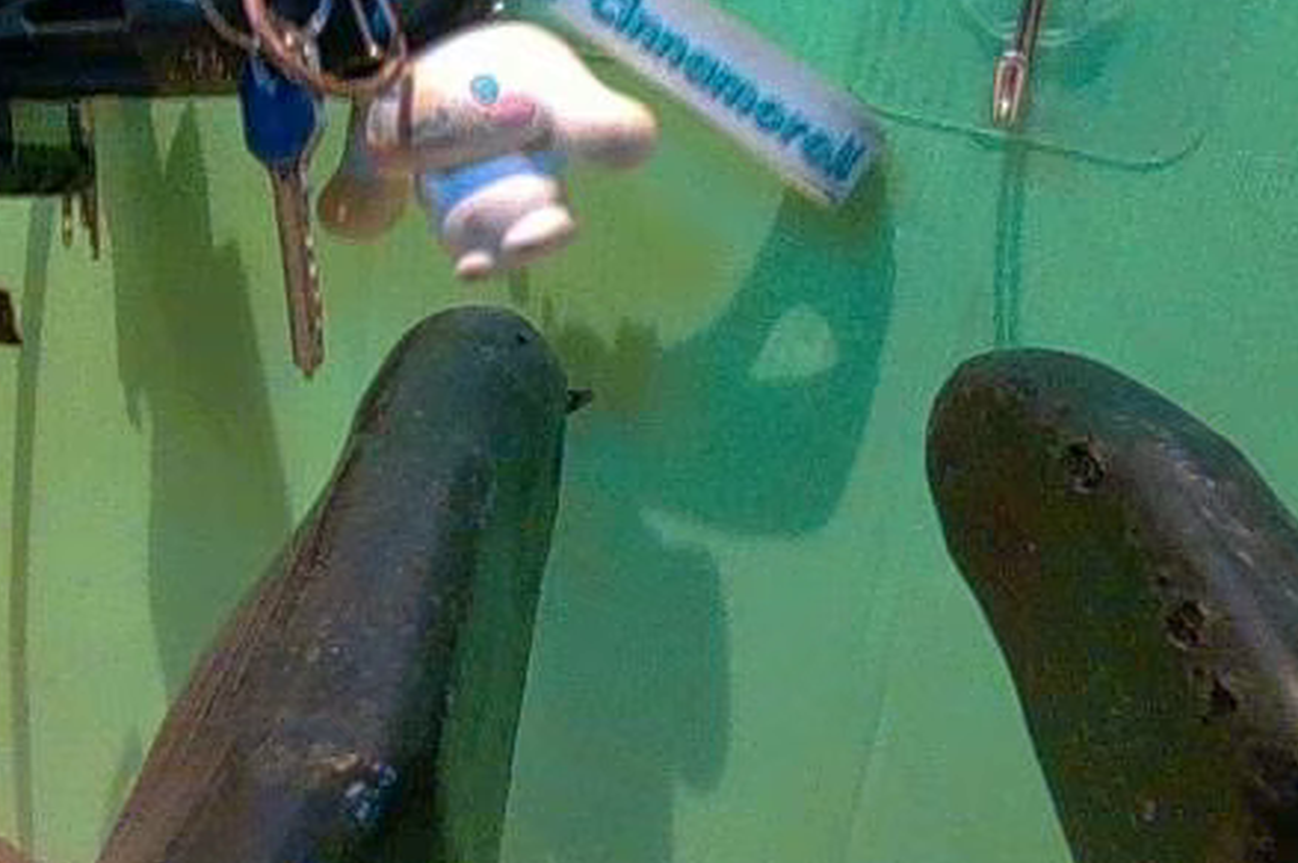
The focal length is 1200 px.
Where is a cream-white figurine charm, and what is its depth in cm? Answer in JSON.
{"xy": [489, 113], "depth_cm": 16.8}
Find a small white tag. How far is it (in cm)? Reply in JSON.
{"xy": [619, 4], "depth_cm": 17.8}
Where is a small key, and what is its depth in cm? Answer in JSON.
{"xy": [279, 113], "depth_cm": 16.6}
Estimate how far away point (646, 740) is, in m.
0.232
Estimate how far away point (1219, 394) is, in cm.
16.9
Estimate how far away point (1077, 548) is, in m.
0.078
